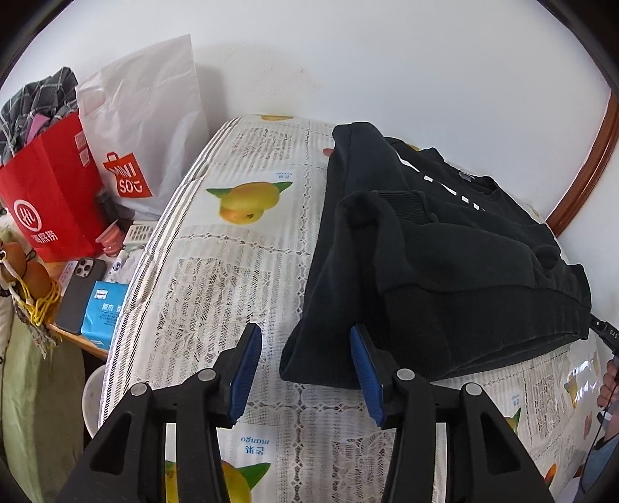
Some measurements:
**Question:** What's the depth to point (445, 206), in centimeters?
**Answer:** Roughly 23.5 cm.

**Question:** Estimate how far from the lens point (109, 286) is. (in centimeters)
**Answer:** It's about 25.5 cm away.

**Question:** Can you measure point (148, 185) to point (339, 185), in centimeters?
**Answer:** I'd say 30.5 cm.

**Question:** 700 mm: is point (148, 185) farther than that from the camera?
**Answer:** no

